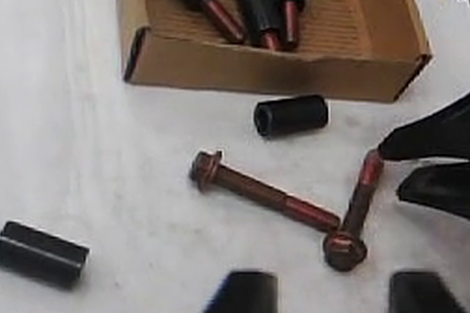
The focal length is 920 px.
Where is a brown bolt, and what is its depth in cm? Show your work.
Location: (209, 174)
Edges: (192, 164), (336, 215)
Apparent span = √((336 - 192)² + (215 - 164)²) = 153 px
Physical span ≈ 7.1 cm
Distance from the camera = focal length × physical span / apparent span = 920 × 7.1 / 153 = 42.7 cm
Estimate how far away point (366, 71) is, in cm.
46.4
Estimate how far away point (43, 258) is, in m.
0.352
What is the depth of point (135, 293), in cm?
37.3
